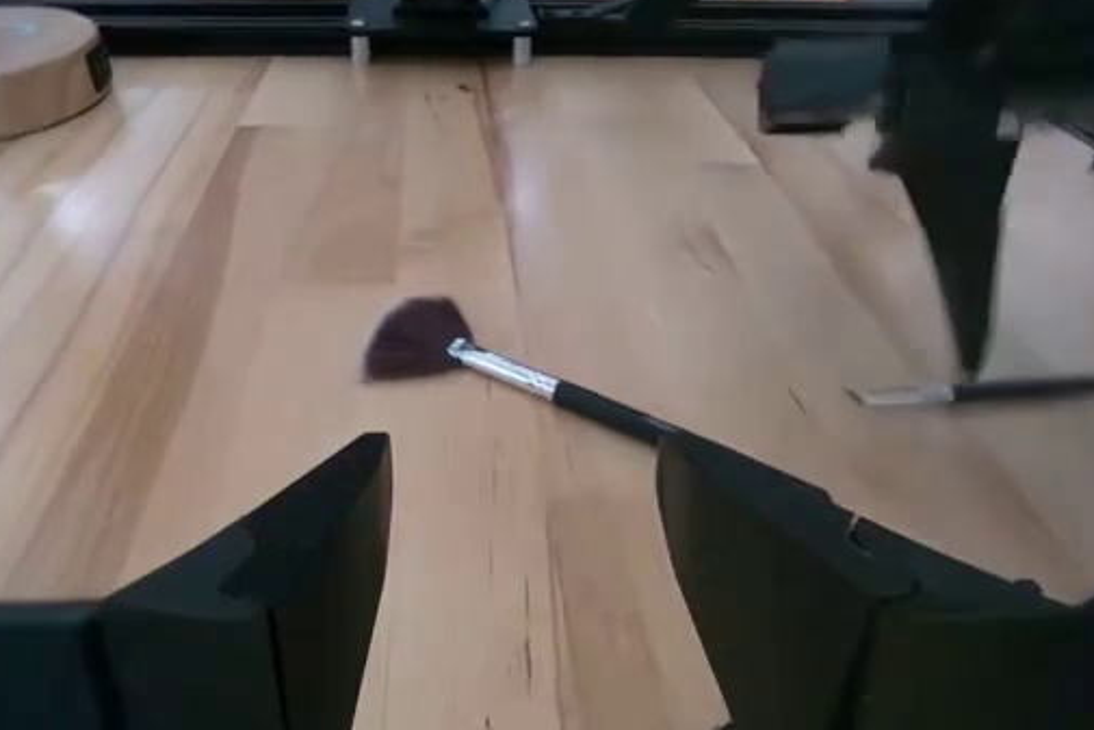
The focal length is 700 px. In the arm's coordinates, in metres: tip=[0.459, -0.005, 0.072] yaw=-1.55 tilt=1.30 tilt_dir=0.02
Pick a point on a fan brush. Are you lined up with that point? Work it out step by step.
Fan brush: pixel (503, 373)
Going straight down, the gripper lands at: (507, 709)
Error right in the picture ≈ 0.003 m
Error up in the picture ≈ 0.105 m
Picture right, in the arm's axes = (cos(yaw), sin(yaw)) = (cos(-1.55), sin(-1.55)) = (0.021, -1.000)
Picture up, in the arm's axes = (-sin(yaw), cos(yaw)) = (1.000, 0.021)
Move = error right × picture right + error up × picture up = 0.003 × (0.021, -1.000) + 0.105 × (1.000, 0.021) = (0.105, -0.001) m
Goal = tip + move = (0.459, -0.005) + (0.105, -0.001) = (0.564, -0.006) m
Length of the move = √(0.105² + (-0.001)²) = 0.105 m
Lined up (within 0.02 m)? 0.105 ≥ 0.02, so no
